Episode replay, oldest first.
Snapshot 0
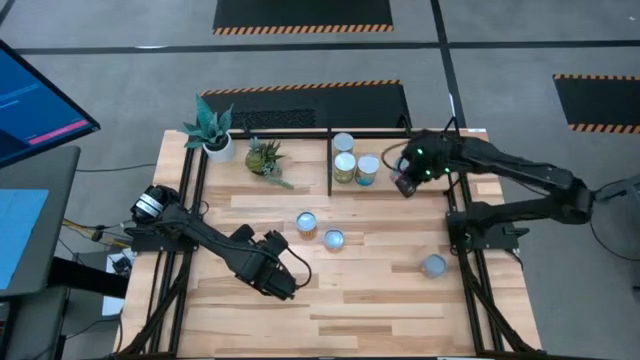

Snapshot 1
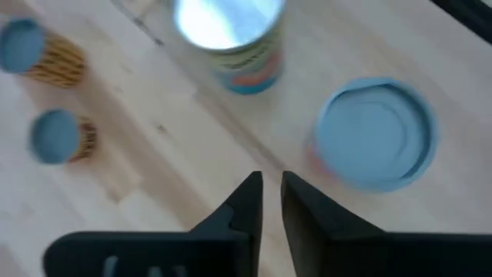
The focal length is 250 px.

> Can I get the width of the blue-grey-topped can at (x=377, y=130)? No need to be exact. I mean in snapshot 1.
6 cm
